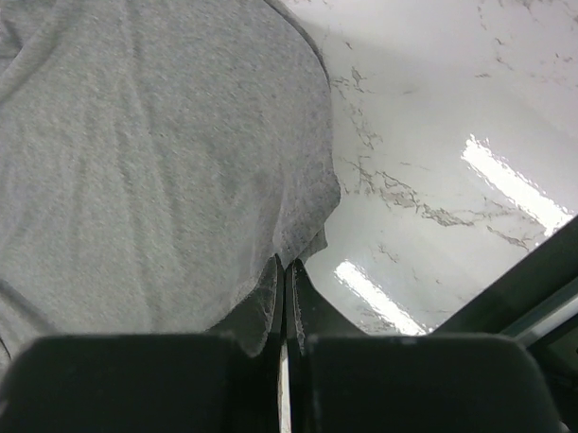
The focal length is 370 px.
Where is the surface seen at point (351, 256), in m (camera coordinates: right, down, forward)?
(0.050, 0.032, 0.294)

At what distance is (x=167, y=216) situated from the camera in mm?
352

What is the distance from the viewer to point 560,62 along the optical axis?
0.725 ft

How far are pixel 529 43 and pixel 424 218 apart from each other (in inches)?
5.01

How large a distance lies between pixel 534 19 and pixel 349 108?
123mm

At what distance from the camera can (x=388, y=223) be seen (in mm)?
278

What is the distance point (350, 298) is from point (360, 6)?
0.22m

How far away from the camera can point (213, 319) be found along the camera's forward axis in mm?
358

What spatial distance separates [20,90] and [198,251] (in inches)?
10.56

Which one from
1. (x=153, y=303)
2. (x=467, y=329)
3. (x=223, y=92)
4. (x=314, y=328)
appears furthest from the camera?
(x=153, y=303)

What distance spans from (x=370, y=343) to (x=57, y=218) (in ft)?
1.52

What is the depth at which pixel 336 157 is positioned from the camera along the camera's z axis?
28.3cm

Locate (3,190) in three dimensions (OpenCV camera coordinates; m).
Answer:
(-0.339, -0.031, 0.436)

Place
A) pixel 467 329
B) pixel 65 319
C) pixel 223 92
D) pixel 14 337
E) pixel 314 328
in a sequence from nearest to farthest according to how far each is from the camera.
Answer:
pixel 314 328
pixel 467 329
pixel 223 92
pixel 65 319
pixel 14 337

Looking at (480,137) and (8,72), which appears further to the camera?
(8,72)

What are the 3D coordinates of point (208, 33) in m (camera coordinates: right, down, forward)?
(-0.066, -0.150, 0.301)

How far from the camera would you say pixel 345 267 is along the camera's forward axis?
29.7 cm

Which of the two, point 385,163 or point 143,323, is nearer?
point 385,163

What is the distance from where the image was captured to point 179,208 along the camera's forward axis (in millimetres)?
346

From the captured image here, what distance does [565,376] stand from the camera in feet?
0.79

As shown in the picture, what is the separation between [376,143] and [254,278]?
156 mm

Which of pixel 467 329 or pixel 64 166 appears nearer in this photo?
pixel 467 329

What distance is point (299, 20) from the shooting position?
27.2 cm
